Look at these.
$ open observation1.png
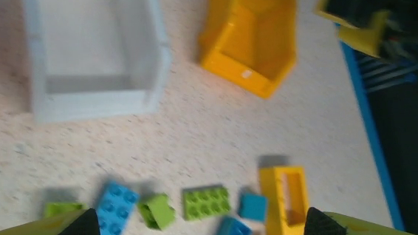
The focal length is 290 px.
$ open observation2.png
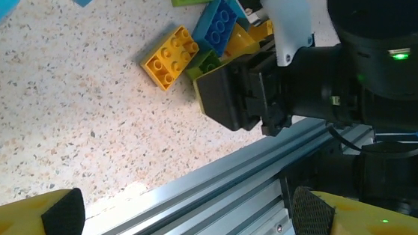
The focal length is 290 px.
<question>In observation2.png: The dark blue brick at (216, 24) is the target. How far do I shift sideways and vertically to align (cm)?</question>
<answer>right 2.9 and up 0.1</answer>
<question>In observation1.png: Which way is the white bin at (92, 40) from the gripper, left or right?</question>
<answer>left</answer>
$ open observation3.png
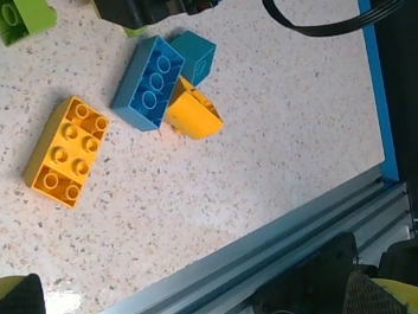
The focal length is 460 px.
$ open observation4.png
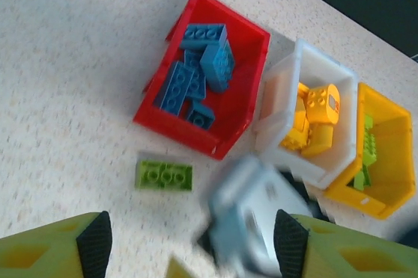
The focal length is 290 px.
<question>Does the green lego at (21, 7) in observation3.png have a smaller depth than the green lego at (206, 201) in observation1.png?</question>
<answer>yes</answer>
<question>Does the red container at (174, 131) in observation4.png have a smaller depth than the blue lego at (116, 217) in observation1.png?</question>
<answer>no</answer>
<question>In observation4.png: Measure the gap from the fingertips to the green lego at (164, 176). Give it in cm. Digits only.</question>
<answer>25.0</answer>
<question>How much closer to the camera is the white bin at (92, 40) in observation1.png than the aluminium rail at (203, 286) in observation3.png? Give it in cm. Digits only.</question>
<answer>6.1</answer>
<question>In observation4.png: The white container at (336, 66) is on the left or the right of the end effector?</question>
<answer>right</answer>
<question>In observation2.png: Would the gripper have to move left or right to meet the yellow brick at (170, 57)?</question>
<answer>left</answer>
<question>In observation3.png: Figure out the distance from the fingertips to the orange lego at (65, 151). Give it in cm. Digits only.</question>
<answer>19.8</answer>
